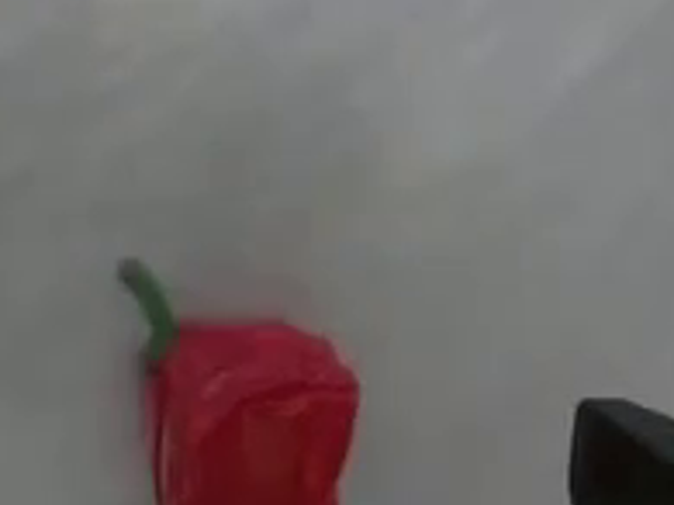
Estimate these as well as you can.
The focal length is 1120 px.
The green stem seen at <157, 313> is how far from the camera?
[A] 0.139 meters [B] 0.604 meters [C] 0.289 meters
A
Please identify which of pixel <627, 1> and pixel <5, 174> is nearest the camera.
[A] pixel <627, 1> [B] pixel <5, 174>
B
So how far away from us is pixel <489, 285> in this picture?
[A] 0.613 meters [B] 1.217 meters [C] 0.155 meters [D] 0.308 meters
C
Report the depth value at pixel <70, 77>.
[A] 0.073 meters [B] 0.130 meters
B
